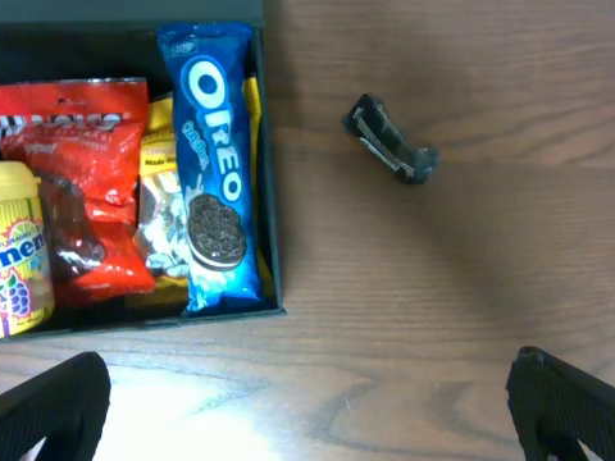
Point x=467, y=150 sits 35.4 centimetres from the camera.
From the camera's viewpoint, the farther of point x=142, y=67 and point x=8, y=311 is point x=142, y=67.
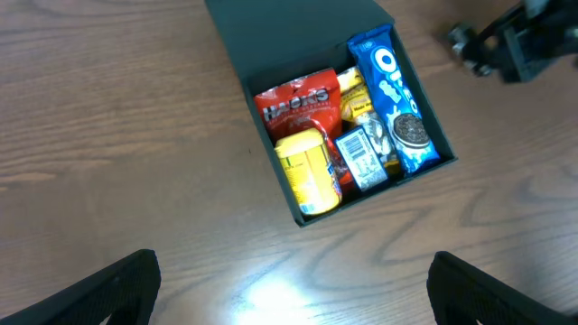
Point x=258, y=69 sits 33.4 centimetres from the camera.
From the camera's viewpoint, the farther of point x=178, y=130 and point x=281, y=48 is point x=178, y=130.
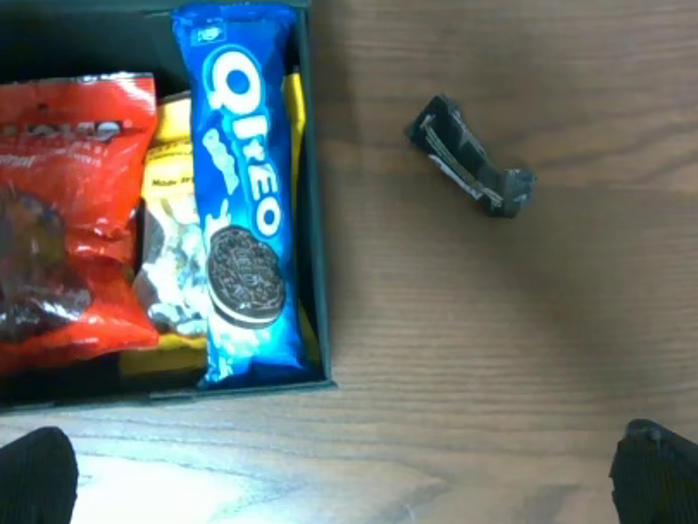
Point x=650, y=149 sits 36.8 centimetres from the camera.
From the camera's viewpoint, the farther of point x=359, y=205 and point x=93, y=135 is point x=359, y=205.
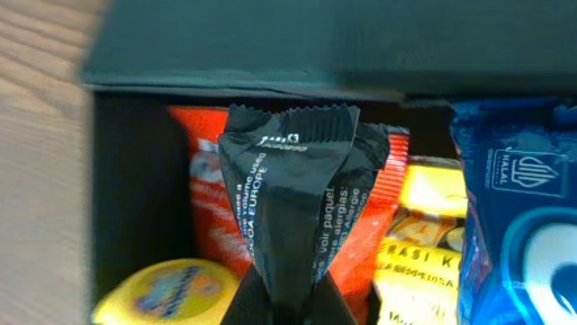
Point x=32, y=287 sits 30.5 centimetres from the camera.
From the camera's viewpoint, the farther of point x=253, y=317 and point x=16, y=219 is point x=16, y=219.
